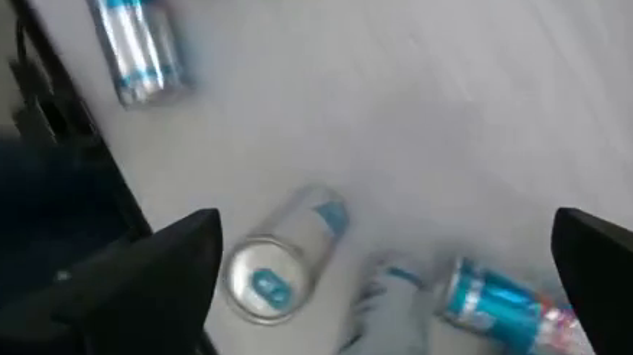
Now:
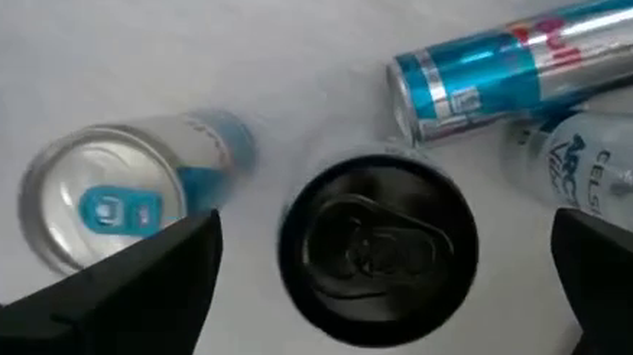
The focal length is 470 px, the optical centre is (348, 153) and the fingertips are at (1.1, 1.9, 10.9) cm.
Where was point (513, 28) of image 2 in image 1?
[545, 296]
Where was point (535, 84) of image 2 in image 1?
[530, 340]
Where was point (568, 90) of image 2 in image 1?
out of view
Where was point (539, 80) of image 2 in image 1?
[534, 340]
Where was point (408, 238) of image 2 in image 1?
out of view
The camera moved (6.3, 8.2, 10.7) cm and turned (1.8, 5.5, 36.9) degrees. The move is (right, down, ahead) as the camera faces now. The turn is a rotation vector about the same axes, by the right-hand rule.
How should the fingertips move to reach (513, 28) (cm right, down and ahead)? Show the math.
Match in image 1: (545, 296)
Lens distortion: small
Corrected for the turn = (545, 296) rotated by (-1.8, -5.5, -36.9) degrees = (546, 176)
Shift in y = 176 - 28 = 148 px
Pixels from centre = 176 - 153 = 23 px
Depth = (focal length × move down - pixels from centre × move ahead) / shift = (470 × 8.2 - 23 × 10.7) / 148 = (3854 - 246.1) / 148 = 3607.9 / 148 = 24.4 cm
Right of the camera ≈ 8.6 cm
Down from the camera ≈ -6.6 cm
From the fingertips = (right, down, depth) - fingertips = (8.6, -6.6, 24.4) - (1.1, 1.9, 10.9) = (7.5, -8.5, 13.5) cm
Would closing now pinch that exact spot? no
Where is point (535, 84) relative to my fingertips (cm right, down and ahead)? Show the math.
Match in image 1: (530, 340)
Lens distortion: small
Corrected for the turn = (530, 340) rotated by (-1.8, -5.5, -36.9) degrees = (561, 219)
Shift in y = 219 - 84 = 135 px
Pixels from centre = 219 - 153 = 66 px
Depth = (focal length × move down - pixels from centre × move ahead) / shift = (470 × 8.2 - 66 × 10.7) / 135 = (3854 - 706.2) / 135 = 3147.8 / 135 = 23.3 cm
Right of the camera = (x - centre x) × depth / focal length = (535 - 348) × 23.3 / 470 = 9.3 cm
Down from the camera = (y - centre y) × depth / focal length = (84 - 153) × 23.3 / 470 = -3.4 cm
From the fingertips = (right, down, depth) - fingertips = (9.3, -3.4, 23.3) - (1.1, 1.9, 10.9) = (8.2, -5.3, 12.4) cm
Would closing now pinch that exact spot? no
